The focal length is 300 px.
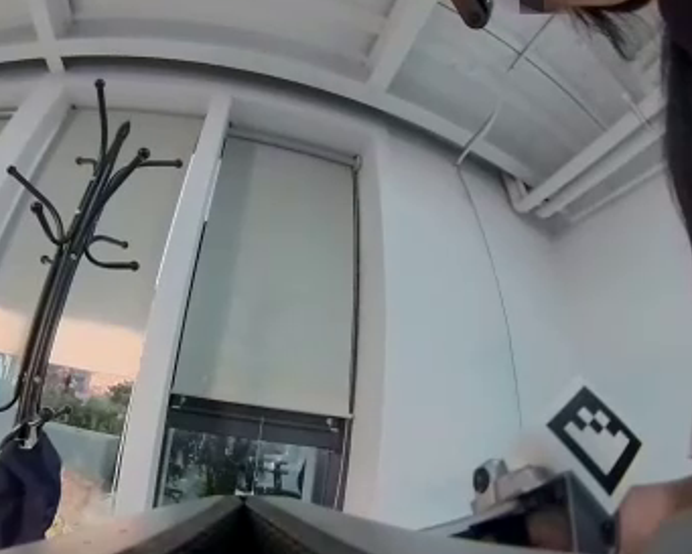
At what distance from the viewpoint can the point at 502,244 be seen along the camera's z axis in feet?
6.299

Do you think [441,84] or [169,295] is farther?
[441,84]

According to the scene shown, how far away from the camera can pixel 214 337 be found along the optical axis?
1.099 m

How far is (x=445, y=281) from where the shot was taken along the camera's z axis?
1.532m

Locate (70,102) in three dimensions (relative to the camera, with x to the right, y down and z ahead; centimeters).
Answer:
(-139.0, -108.1, 118.6)

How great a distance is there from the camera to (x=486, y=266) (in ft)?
5.747

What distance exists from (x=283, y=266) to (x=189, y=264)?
46.1 centimetres

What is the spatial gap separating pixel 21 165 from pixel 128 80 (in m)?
0.712

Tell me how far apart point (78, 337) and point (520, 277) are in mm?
2277

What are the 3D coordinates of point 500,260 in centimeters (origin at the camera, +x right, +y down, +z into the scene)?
(89.2, -11.2, 183.7)

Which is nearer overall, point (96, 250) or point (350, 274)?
point (96, 250)

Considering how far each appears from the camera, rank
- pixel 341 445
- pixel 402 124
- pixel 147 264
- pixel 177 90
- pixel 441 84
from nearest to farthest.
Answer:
pixel 147 264 → pixel 341 445 → pixel 177 90 → pixel 441 84 → pixel 402 124

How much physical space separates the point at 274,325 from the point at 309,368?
23.0cm

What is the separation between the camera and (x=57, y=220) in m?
0.441

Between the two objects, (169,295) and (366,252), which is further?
(366,252)

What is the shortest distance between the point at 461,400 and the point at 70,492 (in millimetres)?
1704

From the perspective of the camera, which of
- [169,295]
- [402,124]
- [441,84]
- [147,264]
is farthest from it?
[402,124]

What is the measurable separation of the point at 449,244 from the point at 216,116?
4.280 ft

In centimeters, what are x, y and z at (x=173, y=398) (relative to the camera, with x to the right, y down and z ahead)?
(-63.2, 45.2, 95.7)

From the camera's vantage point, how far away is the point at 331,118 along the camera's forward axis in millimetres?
1673

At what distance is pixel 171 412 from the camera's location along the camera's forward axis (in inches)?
37.43

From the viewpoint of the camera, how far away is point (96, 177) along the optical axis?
513 millimetres

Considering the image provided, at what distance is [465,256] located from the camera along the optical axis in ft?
5.551
